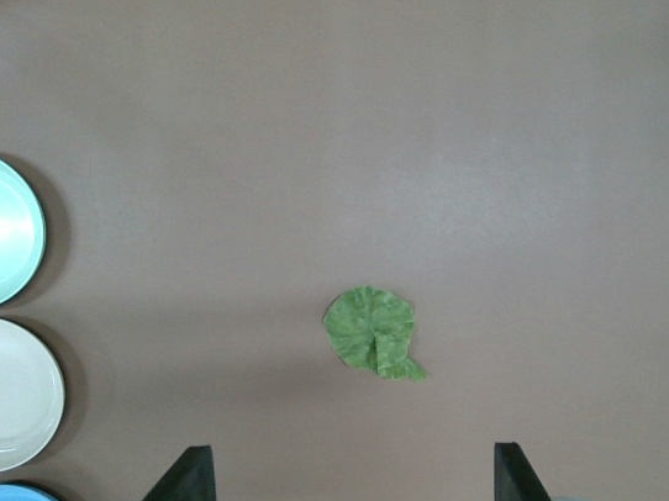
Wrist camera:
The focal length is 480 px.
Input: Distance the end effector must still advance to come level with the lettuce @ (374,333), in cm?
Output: Approximately 43.6cm.
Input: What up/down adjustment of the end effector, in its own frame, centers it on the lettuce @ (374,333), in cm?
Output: Down 6.2cm.
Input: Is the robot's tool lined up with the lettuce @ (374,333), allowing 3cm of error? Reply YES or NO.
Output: NO
